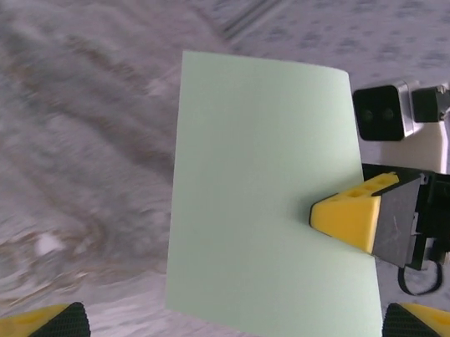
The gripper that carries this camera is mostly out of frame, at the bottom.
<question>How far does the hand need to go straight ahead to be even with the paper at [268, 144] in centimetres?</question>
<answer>13.2 cm.</answer>
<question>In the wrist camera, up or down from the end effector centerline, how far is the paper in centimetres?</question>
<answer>Roughly 1.4 cm up.</answer>
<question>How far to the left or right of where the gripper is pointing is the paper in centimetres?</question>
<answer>It comes to 2.1 cm to the right.</answer>
